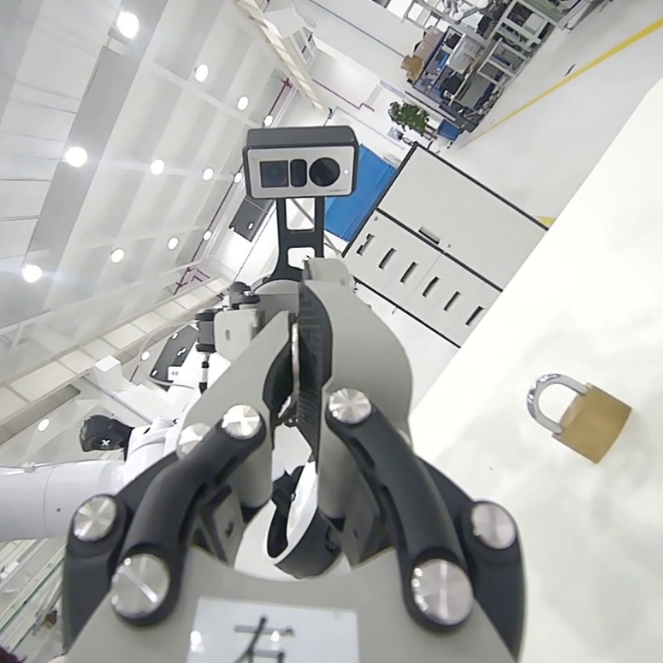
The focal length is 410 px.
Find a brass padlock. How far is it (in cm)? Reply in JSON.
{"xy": [593, 419], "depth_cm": 25.5}
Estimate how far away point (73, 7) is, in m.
2.969
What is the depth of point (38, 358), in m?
4.991
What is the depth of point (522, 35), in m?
4.820
